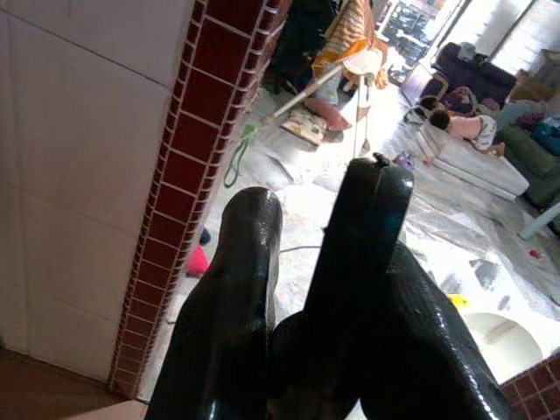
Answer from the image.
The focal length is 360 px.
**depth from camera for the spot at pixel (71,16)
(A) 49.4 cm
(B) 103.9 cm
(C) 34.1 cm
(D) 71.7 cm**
(C)

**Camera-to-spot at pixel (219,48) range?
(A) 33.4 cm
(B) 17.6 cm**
(A)

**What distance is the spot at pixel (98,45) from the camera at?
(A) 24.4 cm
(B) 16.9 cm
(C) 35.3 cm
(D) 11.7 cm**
(C)

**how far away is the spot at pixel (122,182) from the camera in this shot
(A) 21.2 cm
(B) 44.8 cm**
(B)

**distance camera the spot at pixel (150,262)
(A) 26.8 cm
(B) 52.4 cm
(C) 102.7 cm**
(B)

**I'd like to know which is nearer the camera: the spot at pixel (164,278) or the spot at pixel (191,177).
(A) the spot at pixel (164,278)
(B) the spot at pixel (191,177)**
(B)

